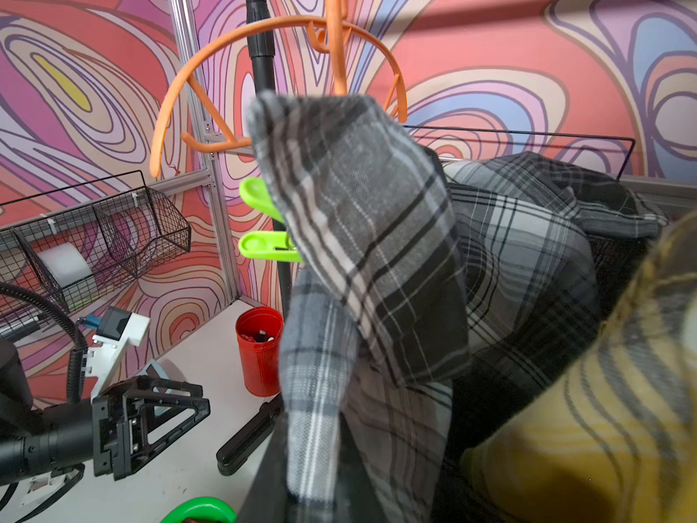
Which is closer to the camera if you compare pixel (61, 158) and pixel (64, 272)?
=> Pixel (64, 272)
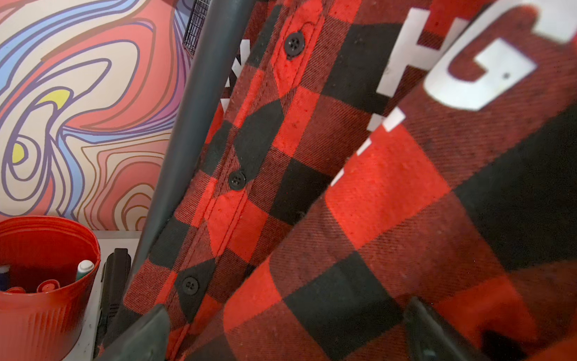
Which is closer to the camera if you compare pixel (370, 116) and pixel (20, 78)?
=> Pixel (370, 116)
